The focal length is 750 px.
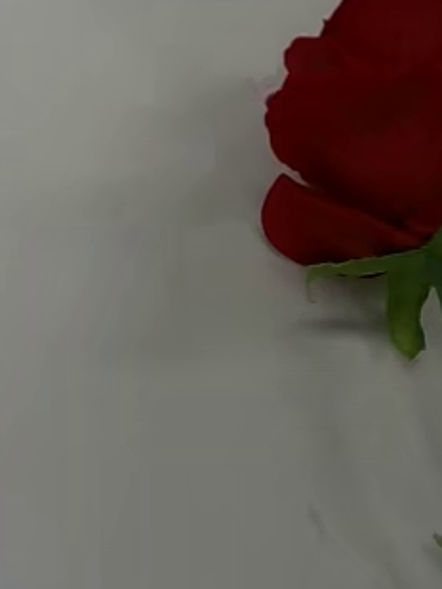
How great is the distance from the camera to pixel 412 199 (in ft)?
0.54

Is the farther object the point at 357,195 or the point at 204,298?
the point at 204,298

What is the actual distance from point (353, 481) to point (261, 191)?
8.4 cm

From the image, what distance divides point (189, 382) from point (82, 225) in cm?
5.0

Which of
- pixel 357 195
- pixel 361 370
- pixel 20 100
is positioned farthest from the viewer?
pixel 361 370

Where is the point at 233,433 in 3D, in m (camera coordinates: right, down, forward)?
(0.003, 0.037, 0.203)

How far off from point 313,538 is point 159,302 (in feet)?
0.25

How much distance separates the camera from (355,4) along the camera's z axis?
164 mm

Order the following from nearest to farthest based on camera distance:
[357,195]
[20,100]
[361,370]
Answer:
[357,195] < [20,100] < [361,370]

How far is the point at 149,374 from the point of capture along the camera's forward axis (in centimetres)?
19.8

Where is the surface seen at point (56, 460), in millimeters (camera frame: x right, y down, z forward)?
(-41, 41, 190)

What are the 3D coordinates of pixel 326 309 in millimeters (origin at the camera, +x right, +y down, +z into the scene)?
(30, 4, 212)

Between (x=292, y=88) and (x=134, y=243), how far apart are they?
0.06 meters

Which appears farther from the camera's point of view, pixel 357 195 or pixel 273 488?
pixel 273 488

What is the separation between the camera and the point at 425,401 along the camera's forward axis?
0.22 meters

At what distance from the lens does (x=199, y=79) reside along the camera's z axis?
0.20 meters

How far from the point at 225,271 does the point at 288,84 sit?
0.06 m

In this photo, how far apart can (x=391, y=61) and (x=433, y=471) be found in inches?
4.71

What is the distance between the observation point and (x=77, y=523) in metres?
0.19

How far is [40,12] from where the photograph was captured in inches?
7.66

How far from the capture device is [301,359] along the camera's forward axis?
209 millimetres

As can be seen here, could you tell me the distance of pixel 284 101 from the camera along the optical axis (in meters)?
0.17
